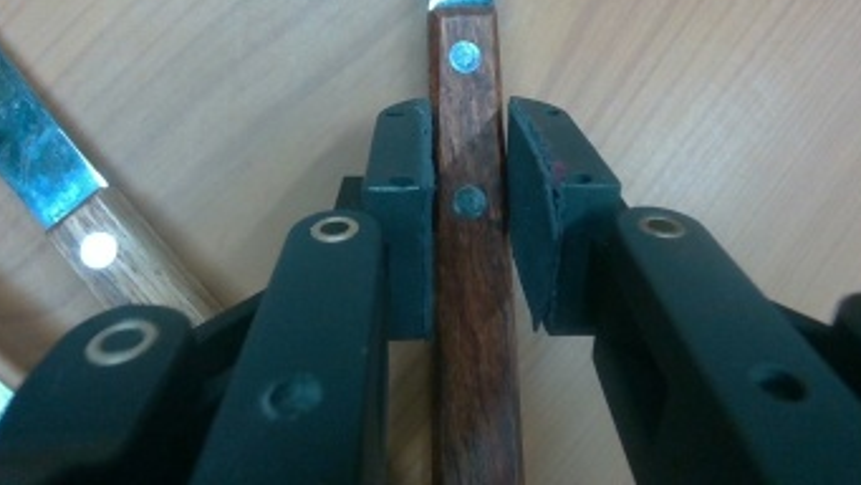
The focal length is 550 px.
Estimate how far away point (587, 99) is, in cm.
14.0
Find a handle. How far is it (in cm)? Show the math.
Location: (107, 241)
Opposite edges: (100, 299), (162, 244)
Size in pixels = √((162 − 100)² + (299 − 244)²) = 83 px
Real size ≈ 1.8 cm
Distance = focal length × real size ÷ size in pixels = 550 × 1.8 ÷ 83 = 11.9 cm
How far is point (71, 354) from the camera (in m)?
0.058
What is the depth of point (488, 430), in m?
0.100
